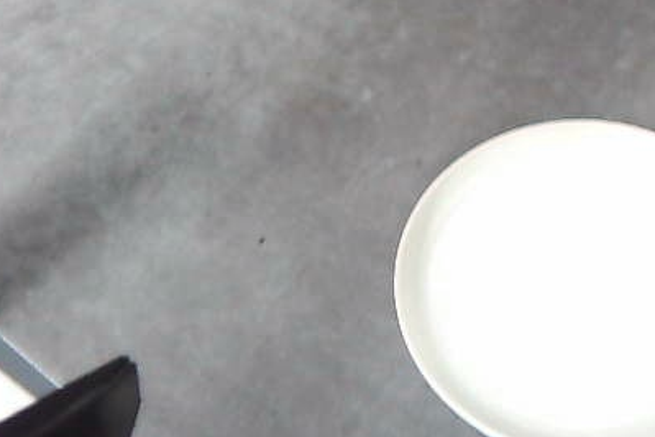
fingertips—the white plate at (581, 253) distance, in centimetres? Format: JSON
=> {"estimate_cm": 32.7}
